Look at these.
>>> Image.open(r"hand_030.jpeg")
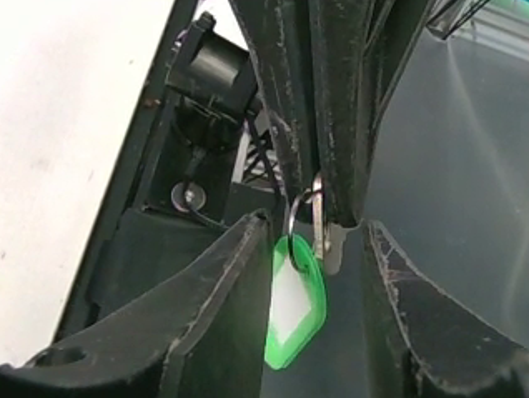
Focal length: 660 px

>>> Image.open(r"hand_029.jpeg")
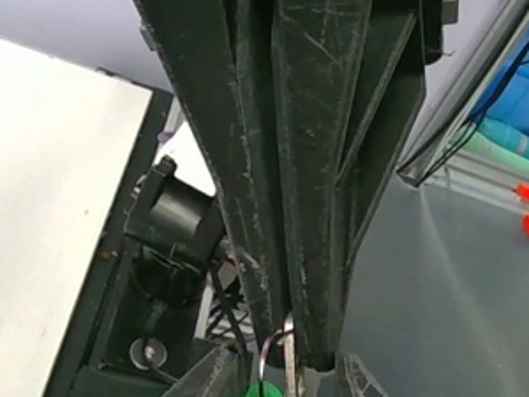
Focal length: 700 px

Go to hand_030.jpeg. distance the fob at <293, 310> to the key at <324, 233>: 1.8 centimetres
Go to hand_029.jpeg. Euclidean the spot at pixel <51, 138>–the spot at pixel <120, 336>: 23.4 centimetres
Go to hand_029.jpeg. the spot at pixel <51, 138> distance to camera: 70.7 centimetres
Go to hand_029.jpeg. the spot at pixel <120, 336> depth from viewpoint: 57.6 centimetres
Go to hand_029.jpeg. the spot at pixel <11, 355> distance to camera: 54.6 centimetres
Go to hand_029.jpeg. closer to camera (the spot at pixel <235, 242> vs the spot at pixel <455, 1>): The spot at pixel <235, 242>
